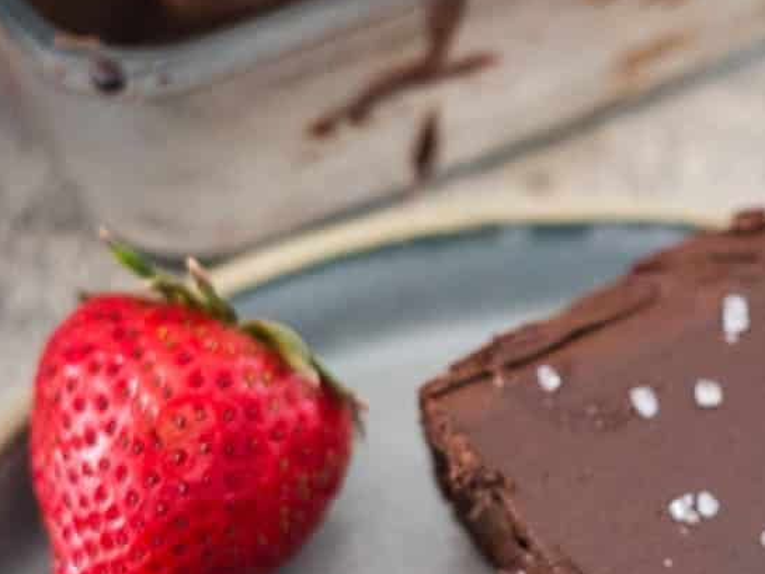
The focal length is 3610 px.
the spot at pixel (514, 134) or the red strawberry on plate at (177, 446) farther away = the spot at pixel (514, 134)
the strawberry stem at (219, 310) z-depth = 45.6 centimeters
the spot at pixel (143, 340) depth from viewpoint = 45.1 centimeters
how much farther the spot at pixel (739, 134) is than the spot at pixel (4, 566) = 7.9 centimeters
